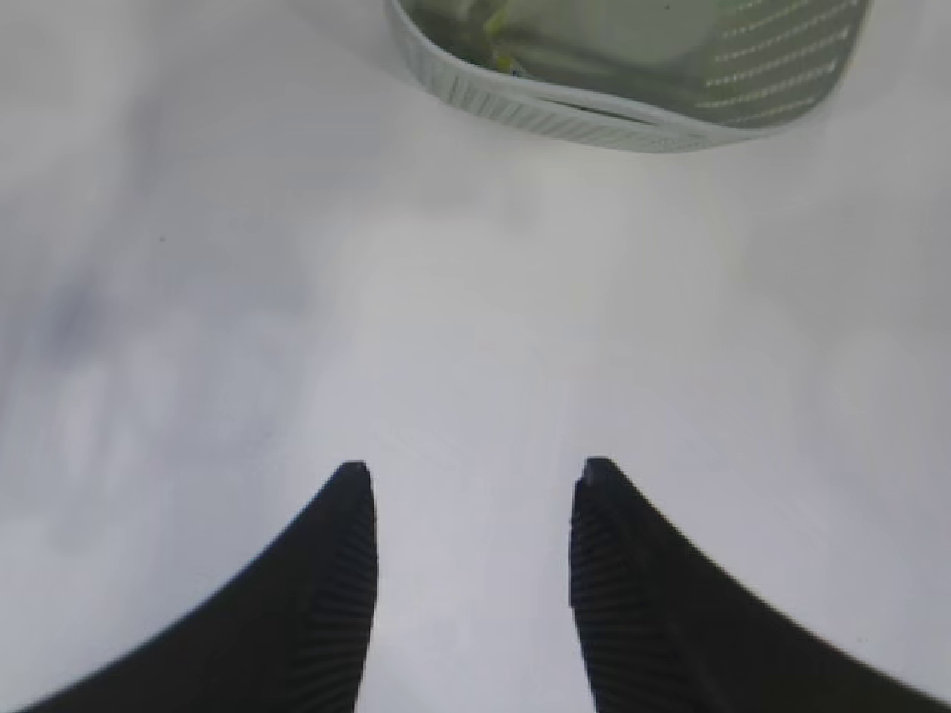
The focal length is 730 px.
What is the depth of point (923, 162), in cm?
32.9
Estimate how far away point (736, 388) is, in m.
0.32
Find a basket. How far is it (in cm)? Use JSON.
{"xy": [731, 70], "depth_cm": 30.7}
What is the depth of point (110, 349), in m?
0.28
